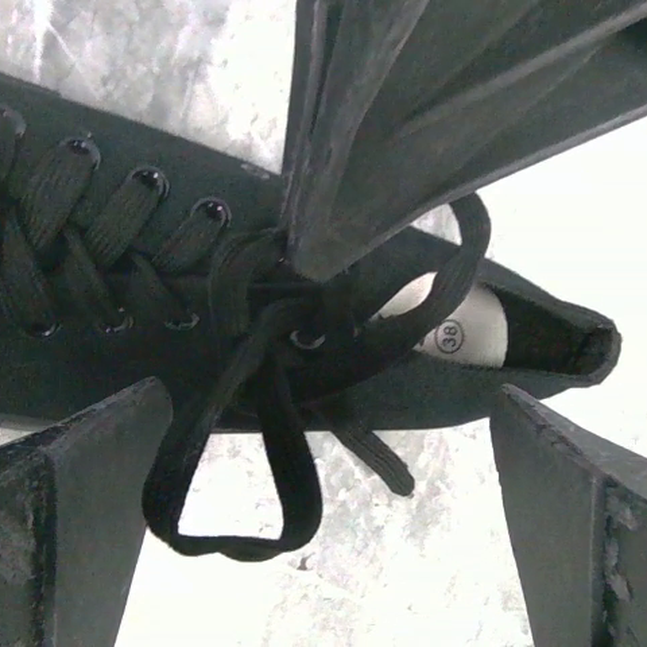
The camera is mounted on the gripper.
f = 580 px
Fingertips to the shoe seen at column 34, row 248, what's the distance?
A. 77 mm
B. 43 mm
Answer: A.
